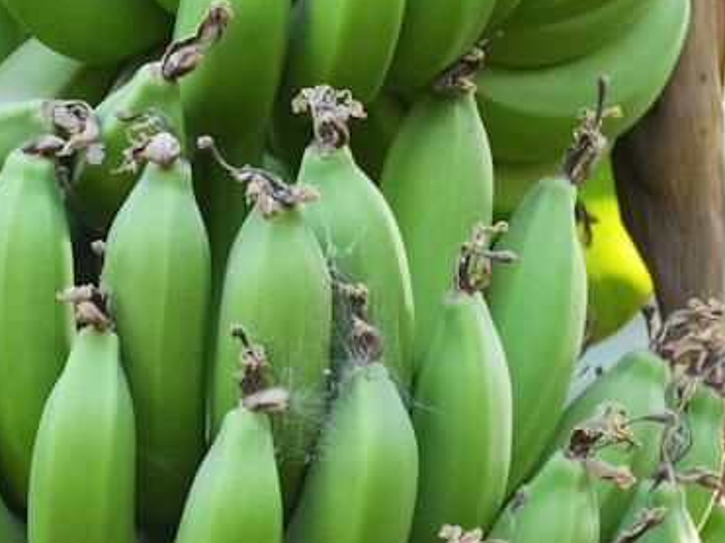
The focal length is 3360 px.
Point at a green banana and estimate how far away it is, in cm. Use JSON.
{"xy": [165, 321], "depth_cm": 106.0}
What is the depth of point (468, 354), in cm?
107.5
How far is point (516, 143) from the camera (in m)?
1.20
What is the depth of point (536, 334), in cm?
113.2
